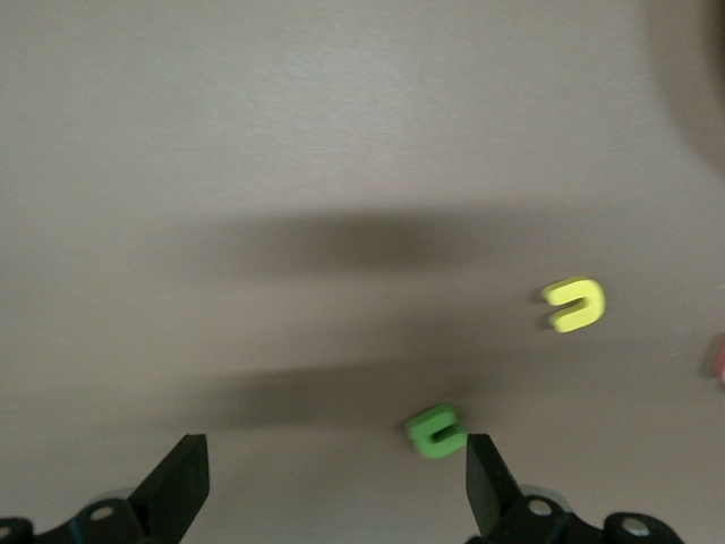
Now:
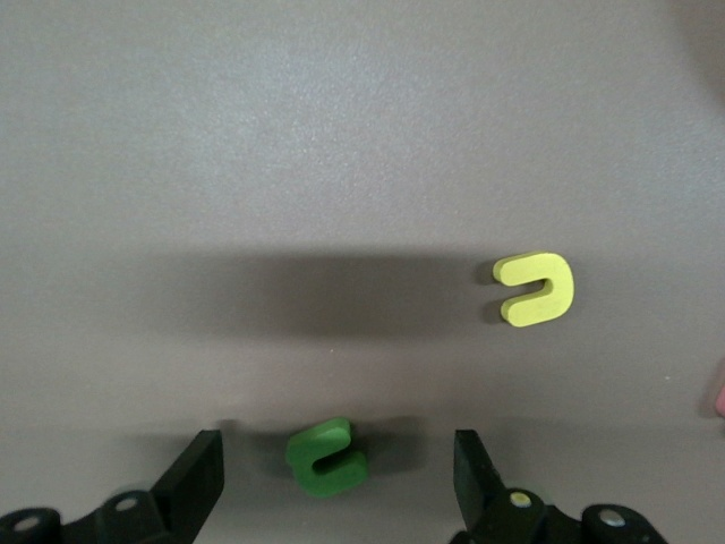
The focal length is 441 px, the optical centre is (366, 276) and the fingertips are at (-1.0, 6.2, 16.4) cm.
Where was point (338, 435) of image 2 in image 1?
[446, 416]
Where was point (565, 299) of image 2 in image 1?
[598, 310]
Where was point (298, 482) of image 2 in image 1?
[420, 449]
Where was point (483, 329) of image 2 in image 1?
[537, 334]
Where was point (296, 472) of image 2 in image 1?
[419, 442]
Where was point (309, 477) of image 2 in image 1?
[426, 445]
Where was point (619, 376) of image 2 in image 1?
[639, 356]
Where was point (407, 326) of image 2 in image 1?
[483, 337]
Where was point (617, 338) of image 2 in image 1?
[637, 330]
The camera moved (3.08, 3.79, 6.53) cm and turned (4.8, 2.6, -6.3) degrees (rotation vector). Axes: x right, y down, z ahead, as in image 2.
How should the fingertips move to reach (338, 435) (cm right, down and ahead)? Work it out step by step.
Same point in image 1: (446, 416)
Lens distortion: small
Corrected for the turn = (446, 416) rotated by (-4.8, -2.6, 6.3) degrees = (409, 464)
Disparity in x = 409 - 338 = 71 px
Pixels from centre = 409 - 366 = 43 px
Depth = (focal length * move right - pixels from centre * move ahead) / disparity = (441 * 3.08 - 43 * 6.53) / 71 = (1358.28 - 280.79) / 71 = 1077.49 / 71 = 15.2 cm
Right of the camera = (x - centre x) * depth / focal length = (338 - 366) * 15.2 / 441 = -1.0 cm
Down from the camera = (y - centre y) * depth / focal length = (435 - 276) * 15.2 / 441 = 5.5 cm
Offset = (right, down, depth) - fingertips = (-1.0, 5.5, 15.2) - (-1.0, 6.2, 16.4) = (0.0, -0.7, -1.2) cm
Between the fingers? yes
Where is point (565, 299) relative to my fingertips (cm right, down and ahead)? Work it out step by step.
Same point in image 1: (598, 310)
Lens distortion: small
Corrected for the turn = (598, 310) rotated by (-4.8, -2.6, 6.3) degrees = (569, 370)
Disparity in y = 370 - 299 = 71 px
Pixels from centre = 370 - 276 = 94 px
Depth = (focal length * move down - pixels from centre * move ahead) / disparity = (441 * 3.79 - 94 * 6.53) / 71 = (1671.39 - 613.82) / 71 = 1057.57 / 71 = 14.9 cm
Right of the camera = (x - centre x) * depth / focal length = (565 - 366) * 14.9 / 441 = 6.7 cm
Down from the camera = (y - centre y) * depth / focal length = (299 - 276) * 14.9 / 441 = 0.8 cm
Offset = (right, down, depth) - fingertips = (6.7, 0.8, 14.9) - (-1.0, 6.2, 16.4) = (7.7, -5.4, -1.5) cm
Between the fingers? no
